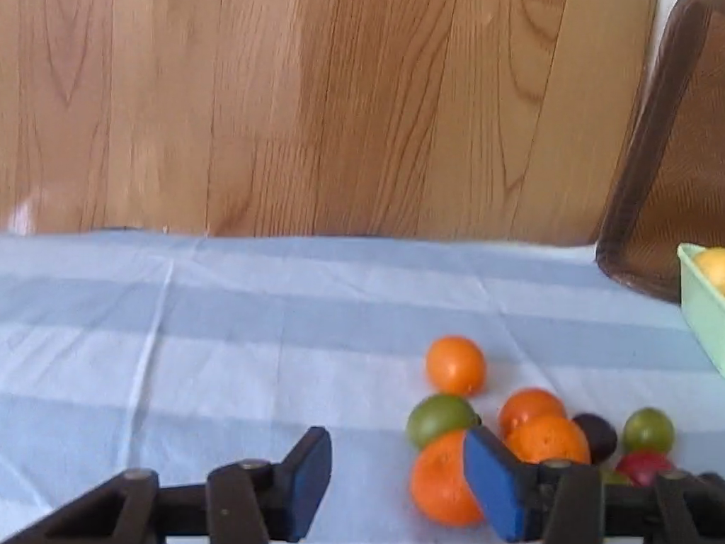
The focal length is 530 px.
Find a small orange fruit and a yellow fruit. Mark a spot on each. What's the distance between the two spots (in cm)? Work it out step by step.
Small orange fruit: at (529, 403), depth ≈ 24.0 cm
Yellow fruit: at (721, 265), depth ≈ 38.5 cm
Gap across the image ≈ 22.3 cm
Depth gap = 38.5 − 24.0 = 14.5 cm
Total distance = √(gap across the image² + depth gap²) = √(22.3² + 14.5²) = 26.6 cm
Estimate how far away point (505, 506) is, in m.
0.107
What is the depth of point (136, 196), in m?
0.387
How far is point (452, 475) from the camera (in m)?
0.189
